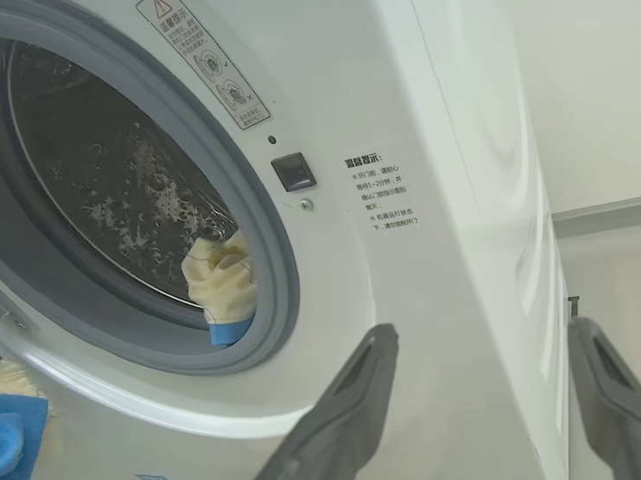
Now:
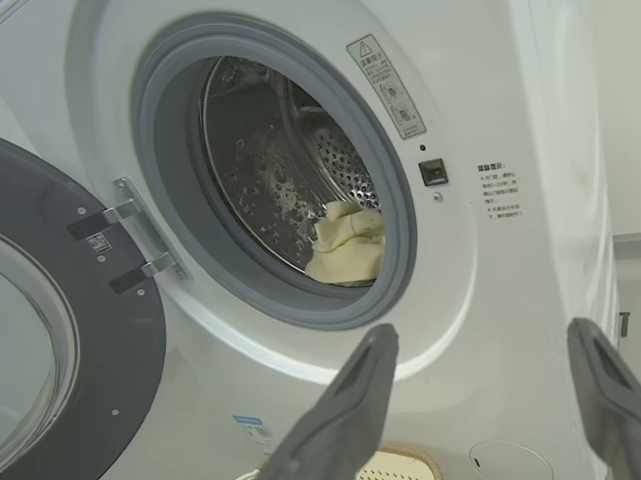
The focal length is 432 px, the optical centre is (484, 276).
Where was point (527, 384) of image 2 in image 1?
[461, 417]
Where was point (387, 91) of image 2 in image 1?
[206, 65]
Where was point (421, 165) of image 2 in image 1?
[275, 163]
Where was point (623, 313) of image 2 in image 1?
[572, 298]
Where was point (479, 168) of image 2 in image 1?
[348, 163]
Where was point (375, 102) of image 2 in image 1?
[193, 81]
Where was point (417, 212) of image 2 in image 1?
[285, 226]
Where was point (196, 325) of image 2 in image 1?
[58, 383]
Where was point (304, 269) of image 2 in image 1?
[183, 300]
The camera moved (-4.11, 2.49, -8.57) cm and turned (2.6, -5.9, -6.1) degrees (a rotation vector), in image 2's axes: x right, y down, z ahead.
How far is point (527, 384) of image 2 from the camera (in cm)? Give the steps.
In image 1: (461, 417)
Lens distortion: small
Without the rotation = (461, 417) rotated by (-2.6, 5.9, 6.1) degrees = (489, 438)
Shift in y = 438 - 384 = 54 px
Pixels from centre = 438 - 276 = 162 px
Depth = (focal length × move down - pixels from centre × move ahead) / shift = (432 × 2.49 - 162 × (-8.57)) / 54 = (1075.68 - (-1388.34)) / 54 = 2464.02 / 54 = 45.6 cm
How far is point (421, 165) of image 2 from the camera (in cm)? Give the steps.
In image 1: (275, 163)
Lens distortion: small
Without the rotation = (275, 163) rotated by (-2.6, 5.9, 6.1) degrees = (341, 170)
Shift in x = 341 - 421 = -80 px
Pixels from centre = 341 - 484 = -143 px
Depth = (focal length × move right - pixels from centre × move ahead) / shift = (432 × (-4.11) - (-143) × (-8.57)) / (-80) = (-1775.52 - 1225.51) / (-80) = -3001.03 / (-80) = 37.5 cm
